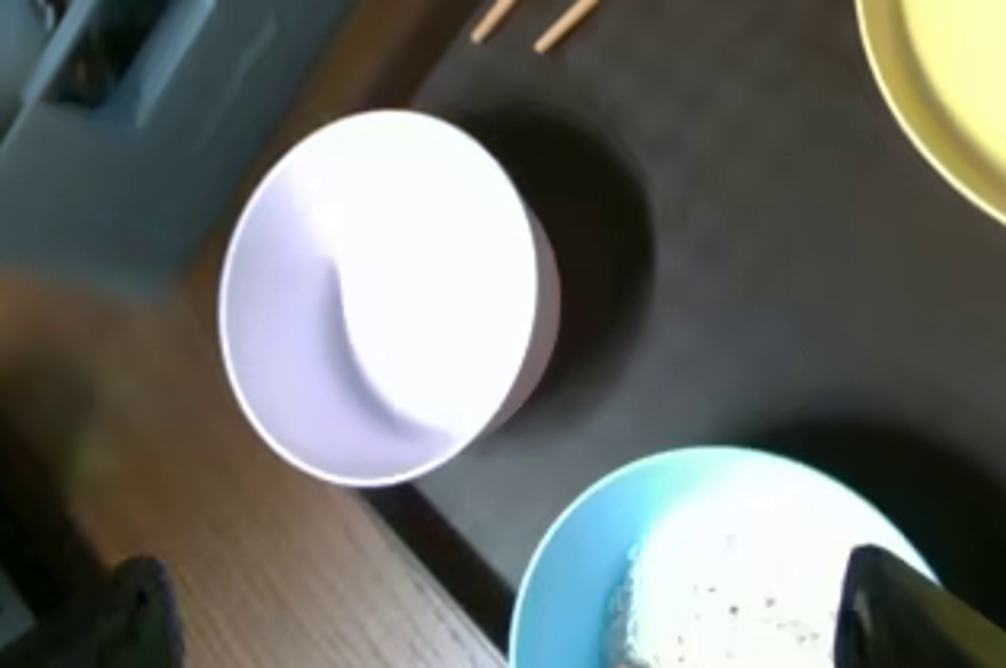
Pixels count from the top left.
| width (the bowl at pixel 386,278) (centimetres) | 11.5 |
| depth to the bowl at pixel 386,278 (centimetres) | 37.2 |
